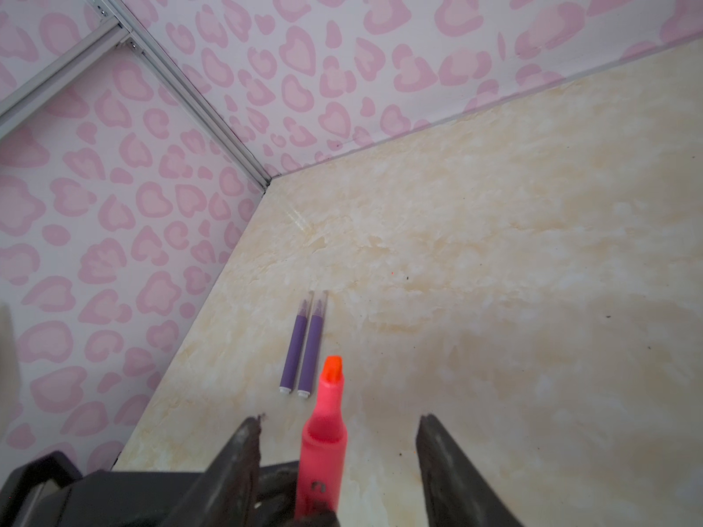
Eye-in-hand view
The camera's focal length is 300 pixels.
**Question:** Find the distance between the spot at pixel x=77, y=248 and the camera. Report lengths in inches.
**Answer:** Looks like 20.0 inches.

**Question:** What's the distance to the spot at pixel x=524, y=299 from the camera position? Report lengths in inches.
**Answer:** It's roughly 11.3 inches from the lens.

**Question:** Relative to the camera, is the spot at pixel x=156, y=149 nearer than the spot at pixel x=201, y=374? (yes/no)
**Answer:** No

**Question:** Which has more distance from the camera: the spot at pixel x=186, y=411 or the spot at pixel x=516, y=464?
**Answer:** The spot at pixel x=186, y=411 is deeper.

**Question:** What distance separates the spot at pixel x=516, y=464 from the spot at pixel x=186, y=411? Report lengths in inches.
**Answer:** About 17.6 inches apart.

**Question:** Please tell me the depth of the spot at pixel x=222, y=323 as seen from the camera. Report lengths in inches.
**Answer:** The depth is 20.5 inches.

